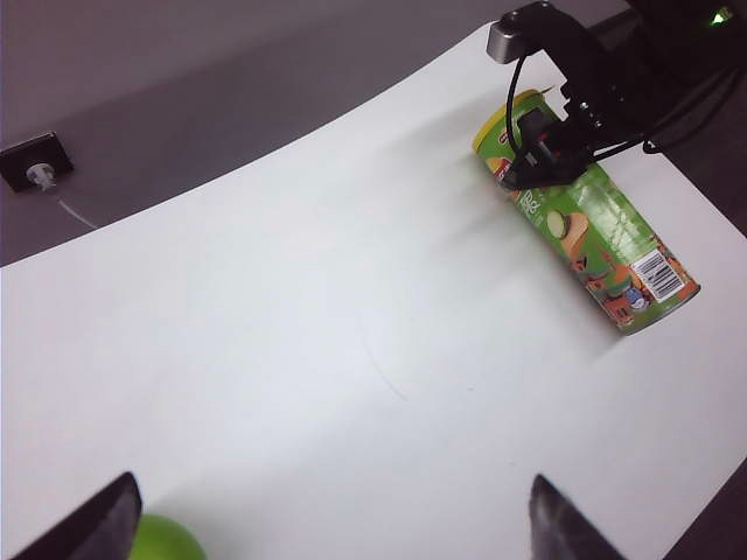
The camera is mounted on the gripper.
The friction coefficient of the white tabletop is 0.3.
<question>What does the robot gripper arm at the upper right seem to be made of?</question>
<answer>Black plastic and metal</answer>
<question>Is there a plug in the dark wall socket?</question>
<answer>Yes, a white plug is in the socket.</answer>
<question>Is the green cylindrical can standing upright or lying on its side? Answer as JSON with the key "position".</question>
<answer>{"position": "lying on its side"}</answer>
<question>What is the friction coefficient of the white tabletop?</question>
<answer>0.3</answer>
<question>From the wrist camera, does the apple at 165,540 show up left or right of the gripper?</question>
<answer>Left, no doubt.</answer>
